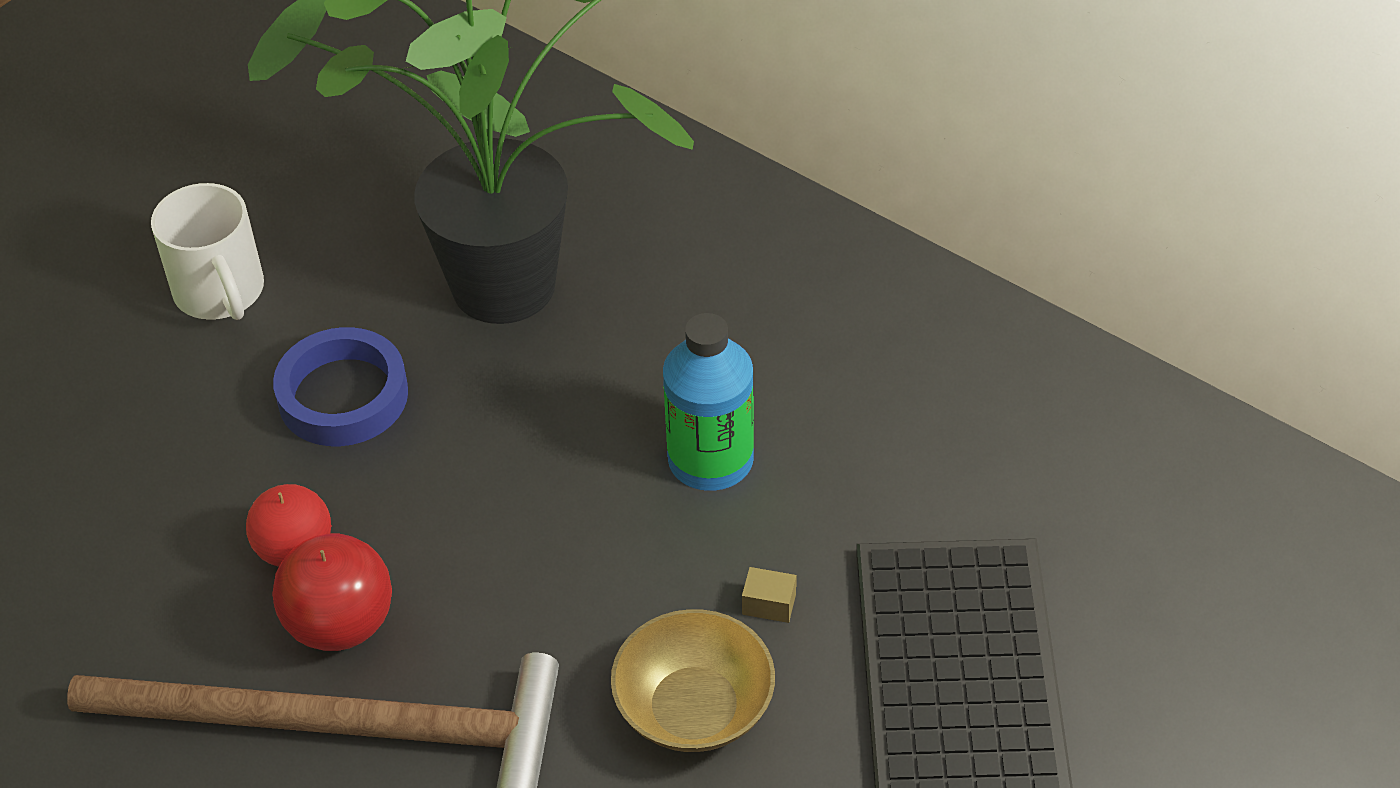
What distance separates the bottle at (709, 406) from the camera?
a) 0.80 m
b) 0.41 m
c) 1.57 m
c) 1.57 m
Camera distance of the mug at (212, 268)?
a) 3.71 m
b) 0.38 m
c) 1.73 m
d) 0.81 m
c) 1.73 m
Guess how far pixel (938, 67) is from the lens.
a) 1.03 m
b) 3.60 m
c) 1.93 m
c) 1.93 m
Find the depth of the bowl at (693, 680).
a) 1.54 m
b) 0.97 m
a) 1.54 m
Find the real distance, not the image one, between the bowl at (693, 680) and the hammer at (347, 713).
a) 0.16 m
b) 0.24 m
b) 0.24 m
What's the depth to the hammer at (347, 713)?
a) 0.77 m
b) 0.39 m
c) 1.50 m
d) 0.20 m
c) 1.50 m
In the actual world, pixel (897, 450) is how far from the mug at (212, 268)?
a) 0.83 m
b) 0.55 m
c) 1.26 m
b) 0.55 m
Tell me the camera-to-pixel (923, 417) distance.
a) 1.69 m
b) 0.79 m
a) 1.69 m
